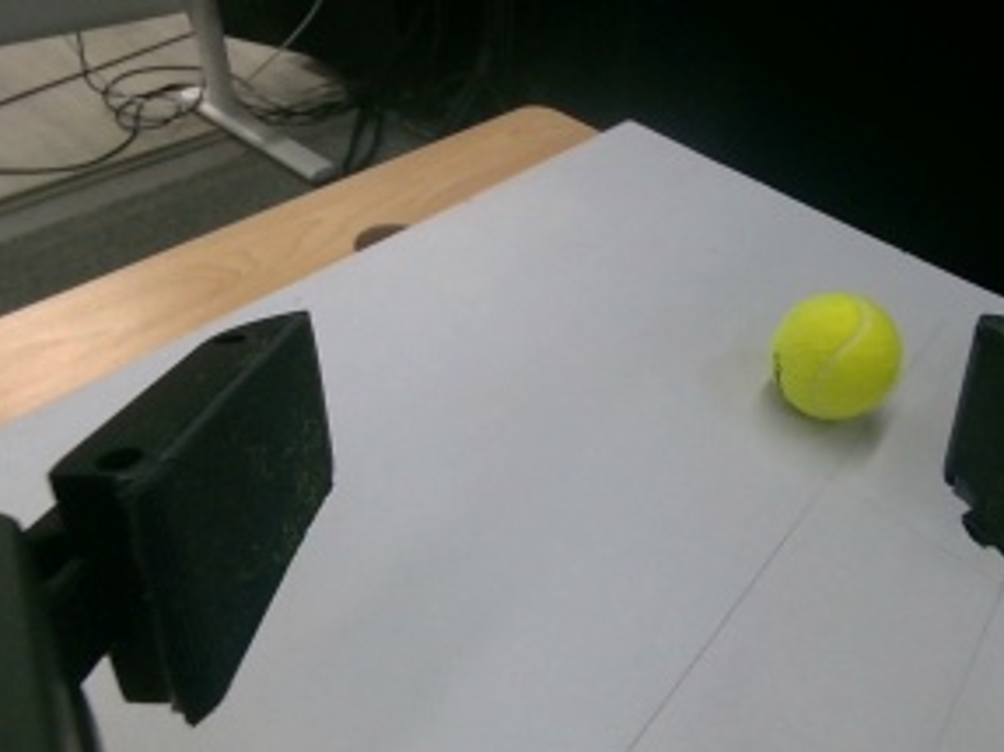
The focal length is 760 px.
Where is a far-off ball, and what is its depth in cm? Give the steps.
Pixel: (837, 351)
Edges: (771, 356), (900, 356)
Span in the image = 900 - 771 = 129 px
Real span ~ 6.3 cm
Depth = focal length * real span / span in the image = 760 * 6.3 / 129 = 37.1 cm
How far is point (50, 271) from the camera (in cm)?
142.9
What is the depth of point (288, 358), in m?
0.094
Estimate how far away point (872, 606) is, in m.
0.336
